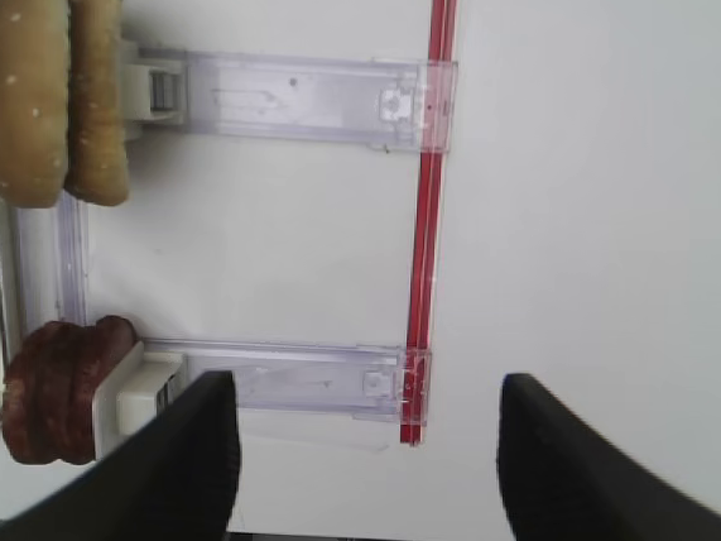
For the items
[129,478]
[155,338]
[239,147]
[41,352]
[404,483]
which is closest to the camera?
[129,478]

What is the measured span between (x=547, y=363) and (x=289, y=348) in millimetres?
125

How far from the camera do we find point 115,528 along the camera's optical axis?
0.071 m

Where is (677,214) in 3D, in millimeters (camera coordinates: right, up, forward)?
(144, 26, 279)

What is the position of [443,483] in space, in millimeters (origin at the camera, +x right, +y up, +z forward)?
(43, -109, 320)

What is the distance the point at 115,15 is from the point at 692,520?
201mm

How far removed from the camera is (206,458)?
0.332ft

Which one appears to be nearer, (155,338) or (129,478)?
(129,478)

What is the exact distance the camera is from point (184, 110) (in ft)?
0.871

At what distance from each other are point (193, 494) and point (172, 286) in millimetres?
208

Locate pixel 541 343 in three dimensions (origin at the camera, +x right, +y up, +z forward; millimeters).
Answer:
(87, -35, 298)

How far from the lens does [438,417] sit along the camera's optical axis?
1.016ft

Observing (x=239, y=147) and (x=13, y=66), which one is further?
(x=239, y=147)

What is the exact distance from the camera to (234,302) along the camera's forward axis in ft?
0.965

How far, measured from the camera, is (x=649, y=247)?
28.4 cm

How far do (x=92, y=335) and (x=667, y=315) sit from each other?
0.258 m

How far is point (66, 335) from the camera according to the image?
25.7 centimetres

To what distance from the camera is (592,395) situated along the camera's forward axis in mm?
305

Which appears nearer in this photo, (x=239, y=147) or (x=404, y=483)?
(x=239, y=147)

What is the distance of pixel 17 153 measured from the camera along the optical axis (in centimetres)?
18.6

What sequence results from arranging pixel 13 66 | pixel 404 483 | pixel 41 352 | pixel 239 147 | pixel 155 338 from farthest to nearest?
pixel 404 483 > pixel 155 338 > pixel 239 147 > pixel 41 352 > pixel 13 66

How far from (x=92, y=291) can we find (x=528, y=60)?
0.223 meters

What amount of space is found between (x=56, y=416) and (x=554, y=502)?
215 millimetres
